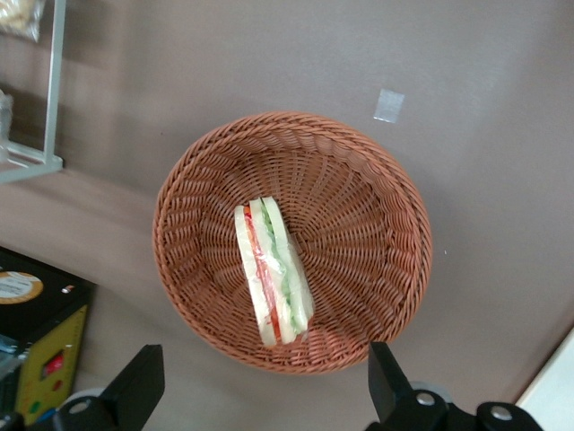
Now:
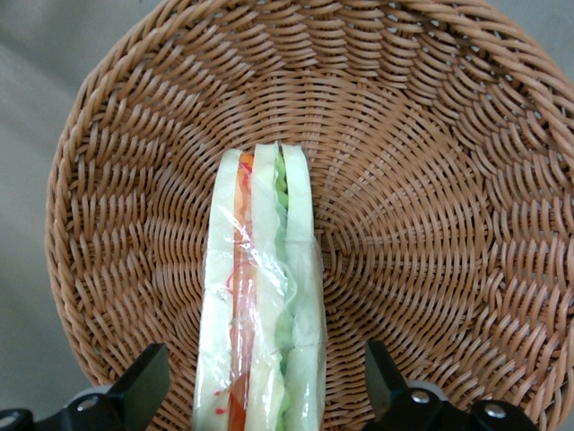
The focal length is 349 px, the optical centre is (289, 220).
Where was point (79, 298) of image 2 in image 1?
[182, 300]
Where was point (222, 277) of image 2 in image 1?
[253, 272]
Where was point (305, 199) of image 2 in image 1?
[281, 224]
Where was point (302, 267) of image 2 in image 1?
[286, 258]
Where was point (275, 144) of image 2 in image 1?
[259, 198]
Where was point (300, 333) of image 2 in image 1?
[292, 286]
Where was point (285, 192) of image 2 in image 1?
[270, 223]
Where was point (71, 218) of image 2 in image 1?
[167, 262]
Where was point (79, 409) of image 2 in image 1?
on the gripper
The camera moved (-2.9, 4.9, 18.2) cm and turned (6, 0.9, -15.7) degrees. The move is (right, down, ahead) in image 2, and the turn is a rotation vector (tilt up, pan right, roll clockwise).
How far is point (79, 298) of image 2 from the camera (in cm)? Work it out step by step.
Match in image 1: (182, 300)
Lens distortion: small
Corrected for the turn = (182, 300) rotated by (-6, -0.9, 15.7) degrees = (150, 305)
Shift in x = 150 - 79 = 71 px
Pixels from centre = 150 - 289 = -139 px
Depth = (focal length * move right - pixels from centre * move ahead) / shift = (349 * (-2.9) - (-139) * 18.2) / 71 = (-1012.1 - (-2529.8)) / 71 = 1517.7 / 71 = 21.4 cm
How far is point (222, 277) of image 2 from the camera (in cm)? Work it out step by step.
Match in image 1: (253, 272)
Lens distortion: small
Corrected for the turn = (253, 272) rotated by (-6, -0.9, 15.7) degrees = (229, 297)
Shift in y = 297 - 277 = 20 px
Pixels from centre = 297 - 220 = 77 px
Depth = (focal length * move down - pixels from centre * move ahead) / shift = (349 * 4.9 - 77 * 18.2) / 20 = (1710.1 - 1401.4) / 20 = 308.7 / 20 = 15.4 cm
